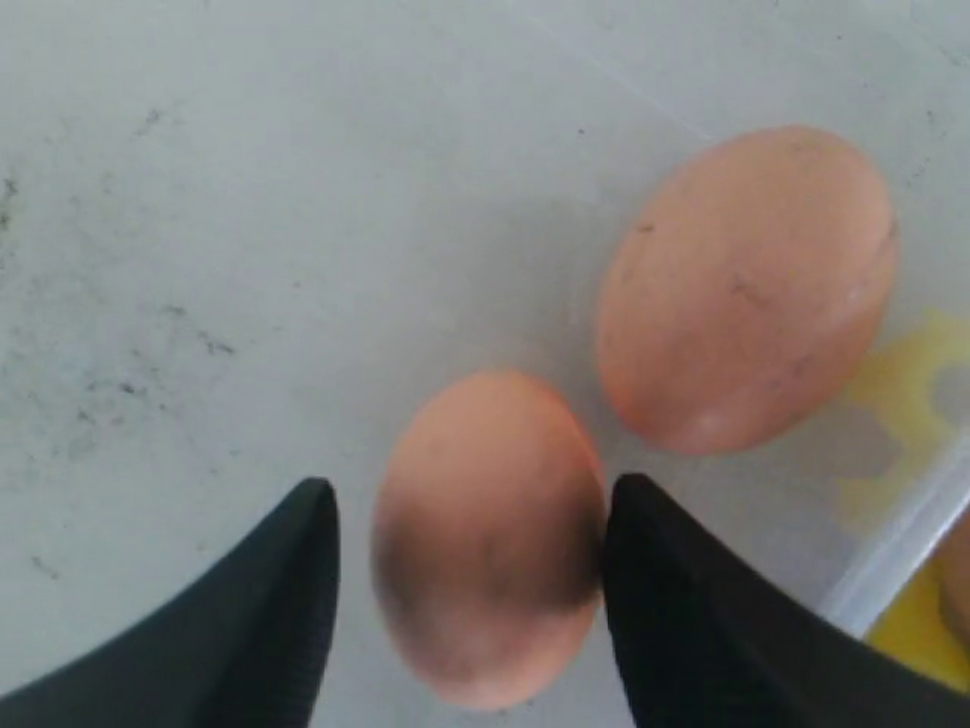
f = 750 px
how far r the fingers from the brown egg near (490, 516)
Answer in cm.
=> 0.9 cm, roughly.
